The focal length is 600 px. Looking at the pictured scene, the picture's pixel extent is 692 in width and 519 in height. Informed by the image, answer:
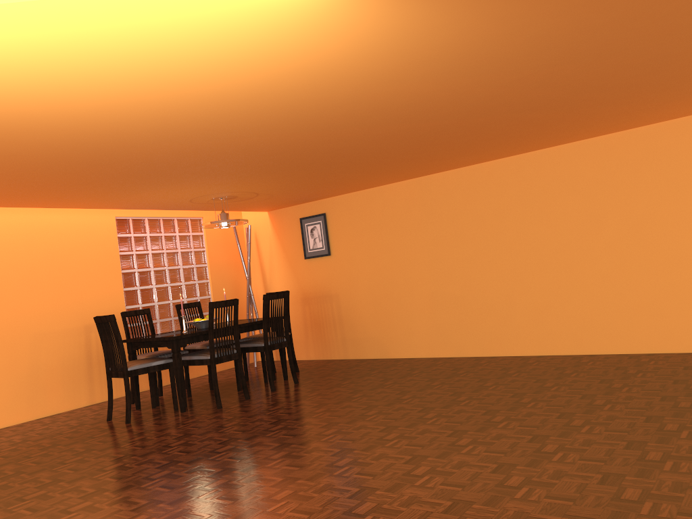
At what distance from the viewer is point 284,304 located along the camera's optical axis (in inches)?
204

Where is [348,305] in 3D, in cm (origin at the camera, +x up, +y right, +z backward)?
(-48, 2, -626)

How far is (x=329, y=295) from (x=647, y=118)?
345cm

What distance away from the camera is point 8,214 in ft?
16.5

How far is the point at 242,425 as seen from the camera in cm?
385

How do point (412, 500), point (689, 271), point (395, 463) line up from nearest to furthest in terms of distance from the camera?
1. point (412, 500)
2. point (395, 463)
3. point (689, 271)

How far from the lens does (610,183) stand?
4672 mm

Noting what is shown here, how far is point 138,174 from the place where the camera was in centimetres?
399

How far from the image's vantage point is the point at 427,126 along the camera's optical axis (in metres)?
3.65

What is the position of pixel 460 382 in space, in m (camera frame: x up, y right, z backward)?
(-0.89, 0.83, -4.34)

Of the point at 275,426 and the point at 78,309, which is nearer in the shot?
the point at 275,426

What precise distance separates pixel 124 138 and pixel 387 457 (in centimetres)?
207

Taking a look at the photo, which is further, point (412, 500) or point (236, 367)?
point (236, 367)

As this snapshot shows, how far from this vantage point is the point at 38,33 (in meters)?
1.82

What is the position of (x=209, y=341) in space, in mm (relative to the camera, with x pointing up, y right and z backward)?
(-620, -1029, -4527)

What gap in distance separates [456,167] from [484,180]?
28 centimetres

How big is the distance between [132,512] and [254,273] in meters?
4.66

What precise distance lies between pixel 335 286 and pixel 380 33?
14.3 feet

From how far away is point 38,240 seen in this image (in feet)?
17.0

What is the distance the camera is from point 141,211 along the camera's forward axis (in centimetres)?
605

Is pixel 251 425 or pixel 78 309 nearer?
pixel 251 425

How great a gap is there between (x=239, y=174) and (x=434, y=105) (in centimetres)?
177

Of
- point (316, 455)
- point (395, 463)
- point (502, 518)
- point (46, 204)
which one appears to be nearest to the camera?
point (502, 518)
